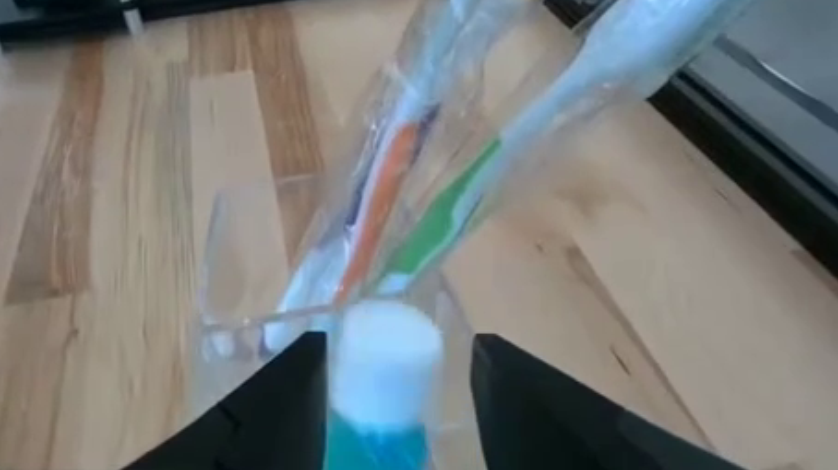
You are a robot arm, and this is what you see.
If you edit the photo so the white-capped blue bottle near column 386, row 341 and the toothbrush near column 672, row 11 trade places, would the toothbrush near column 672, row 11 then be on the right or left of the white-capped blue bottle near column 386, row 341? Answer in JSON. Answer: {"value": "left"}
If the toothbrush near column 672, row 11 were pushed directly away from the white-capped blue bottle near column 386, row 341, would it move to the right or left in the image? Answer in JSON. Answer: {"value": "right"}
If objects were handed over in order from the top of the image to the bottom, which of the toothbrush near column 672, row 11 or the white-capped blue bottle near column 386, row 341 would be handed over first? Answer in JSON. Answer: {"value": "the toothbrush"}
